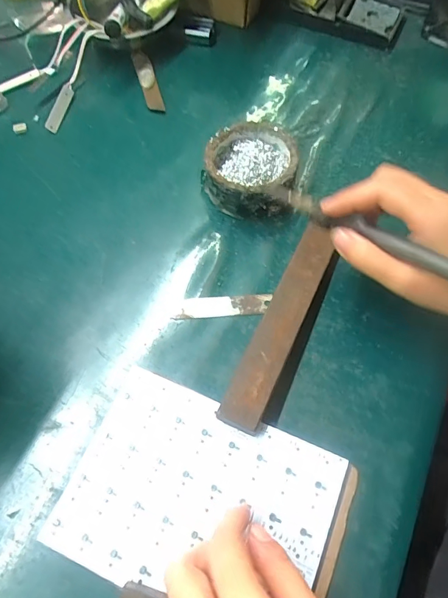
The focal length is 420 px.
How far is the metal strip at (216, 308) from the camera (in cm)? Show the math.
Edge pixels: (173, 309), (268, 304)
Real span ≈ 8.1 cm
Apparent span = √((268 − 173)² + (309 − 304)²) = 95 px
Depth = focal length × real span ÷ apparent span = 420 × 8.1 ÷ 95 = 35.8 cm
